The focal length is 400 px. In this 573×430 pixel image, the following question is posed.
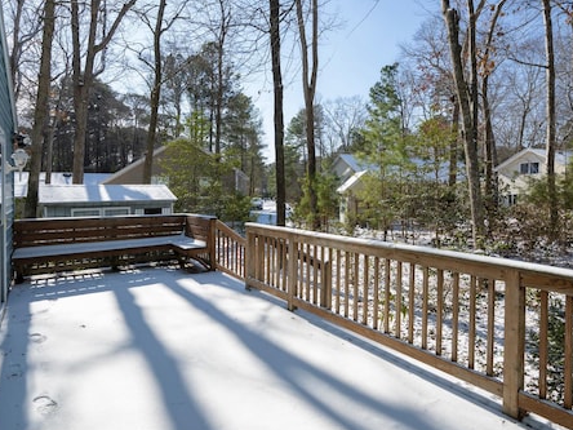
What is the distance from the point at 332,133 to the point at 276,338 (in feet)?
94.5

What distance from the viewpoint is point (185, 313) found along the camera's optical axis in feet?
13.7

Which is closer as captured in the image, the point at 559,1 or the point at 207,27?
the point at 207,27

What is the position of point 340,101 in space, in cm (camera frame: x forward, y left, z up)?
(3015, -405, 857)

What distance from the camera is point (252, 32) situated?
19.7 ft

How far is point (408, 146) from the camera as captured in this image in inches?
389

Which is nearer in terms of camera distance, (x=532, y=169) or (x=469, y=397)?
(x=469, y=397)

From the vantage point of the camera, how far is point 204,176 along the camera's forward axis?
12.3m

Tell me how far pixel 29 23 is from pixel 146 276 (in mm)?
13017

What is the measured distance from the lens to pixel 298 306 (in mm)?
4059

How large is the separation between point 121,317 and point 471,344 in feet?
10.5

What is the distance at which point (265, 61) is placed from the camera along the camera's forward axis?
720 cm

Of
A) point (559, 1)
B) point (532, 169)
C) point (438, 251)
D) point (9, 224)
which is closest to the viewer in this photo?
point (438, 251)

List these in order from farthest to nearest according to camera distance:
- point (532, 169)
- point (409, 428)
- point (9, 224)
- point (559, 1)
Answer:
1. point (532, 169)
2. point (559, 1)
3. point (9, 224)
4. point (409, 428)

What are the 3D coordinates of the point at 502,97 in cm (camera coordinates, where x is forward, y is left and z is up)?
(2114, -1149, 624)

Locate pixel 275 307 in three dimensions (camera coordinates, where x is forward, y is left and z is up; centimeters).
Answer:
(430, 11, -98)

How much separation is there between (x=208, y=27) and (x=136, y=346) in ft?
18.3

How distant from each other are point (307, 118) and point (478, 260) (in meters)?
7.87

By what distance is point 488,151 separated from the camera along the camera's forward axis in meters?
11.2

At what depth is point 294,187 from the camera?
29.6m

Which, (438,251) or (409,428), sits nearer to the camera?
(409,428)

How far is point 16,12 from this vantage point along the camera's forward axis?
1322cm

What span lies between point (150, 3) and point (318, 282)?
11724 millimetres
